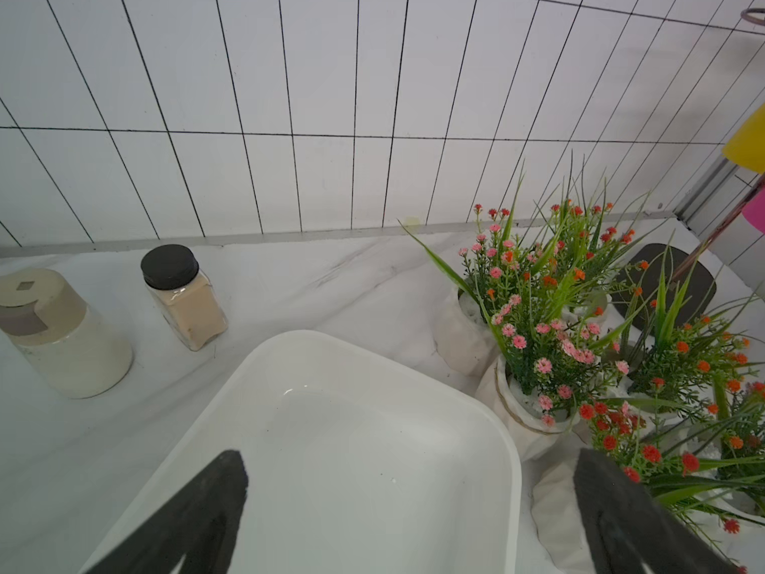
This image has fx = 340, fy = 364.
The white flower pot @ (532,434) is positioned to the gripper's right.
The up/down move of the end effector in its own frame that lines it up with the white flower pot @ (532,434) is 16.0 cm down.
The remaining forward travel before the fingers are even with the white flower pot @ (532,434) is 13.9 cm.
